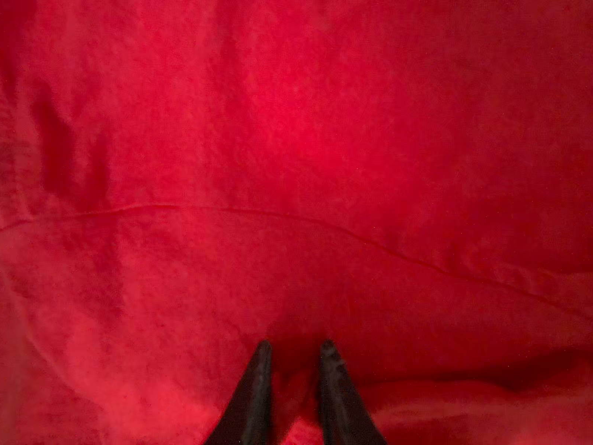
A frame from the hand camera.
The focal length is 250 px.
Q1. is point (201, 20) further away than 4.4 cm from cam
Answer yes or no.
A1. Yes

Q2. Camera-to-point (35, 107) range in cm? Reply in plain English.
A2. I'd estimate 8.8 cm.

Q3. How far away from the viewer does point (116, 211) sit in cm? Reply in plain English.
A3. Approximately 9.4 cm.

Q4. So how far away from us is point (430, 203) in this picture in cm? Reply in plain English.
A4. It's 9.2 cm away.

